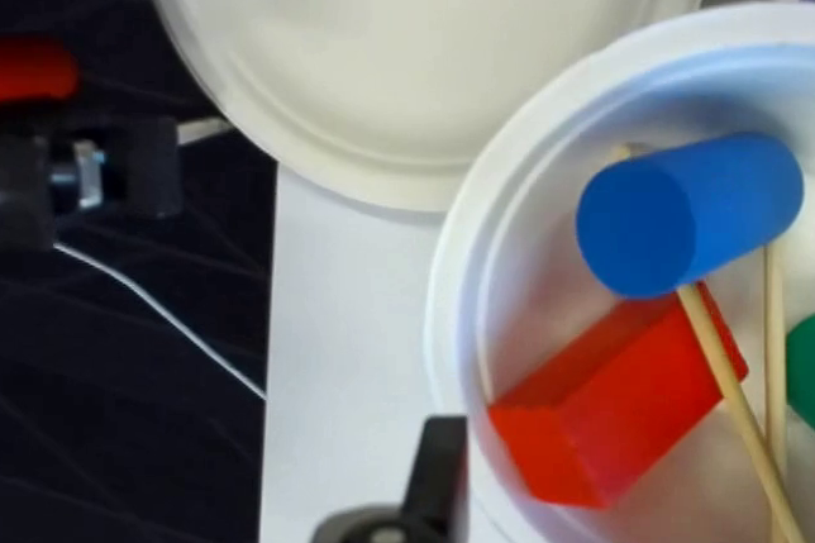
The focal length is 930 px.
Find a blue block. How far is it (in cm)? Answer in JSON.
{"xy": [684, 206], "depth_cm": 18.3}
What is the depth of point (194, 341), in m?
1.307
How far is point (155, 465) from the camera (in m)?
1.404
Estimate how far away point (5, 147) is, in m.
0.184
